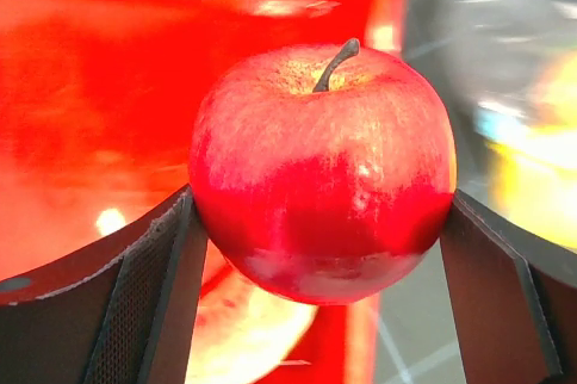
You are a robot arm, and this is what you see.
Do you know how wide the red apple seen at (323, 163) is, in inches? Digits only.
2.8
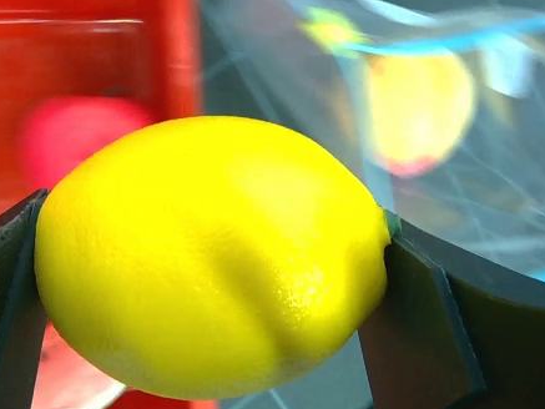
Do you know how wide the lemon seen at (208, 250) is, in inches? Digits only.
3.0
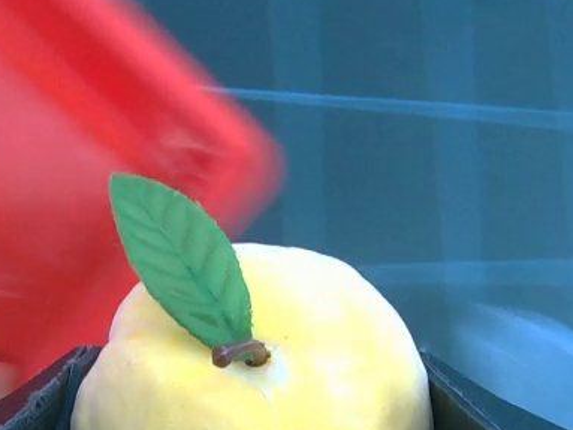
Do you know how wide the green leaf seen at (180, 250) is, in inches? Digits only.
0.6
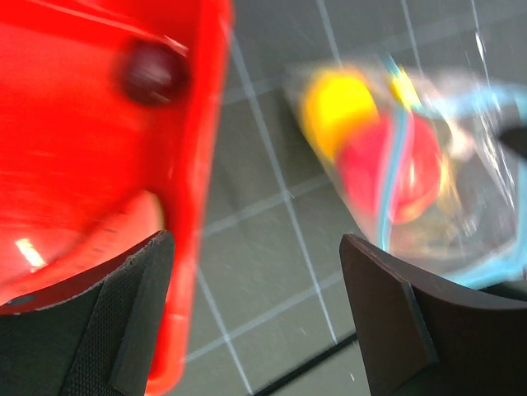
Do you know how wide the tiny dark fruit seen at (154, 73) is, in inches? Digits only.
1.9
